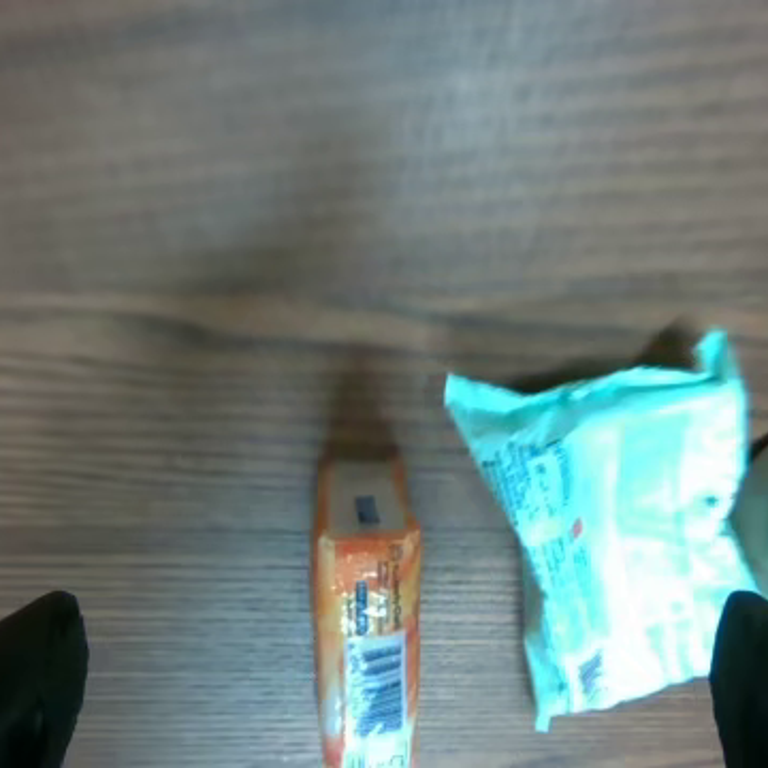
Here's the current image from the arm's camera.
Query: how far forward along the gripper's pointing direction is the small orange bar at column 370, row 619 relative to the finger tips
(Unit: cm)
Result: Around 5.4 centimeters.
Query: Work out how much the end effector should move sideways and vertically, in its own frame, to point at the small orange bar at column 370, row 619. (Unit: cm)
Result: Left: 0.4 centimeters, down: 5.1 centimeters.
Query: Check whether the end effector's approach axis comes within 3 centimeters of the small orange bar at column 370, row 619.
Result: Nope.
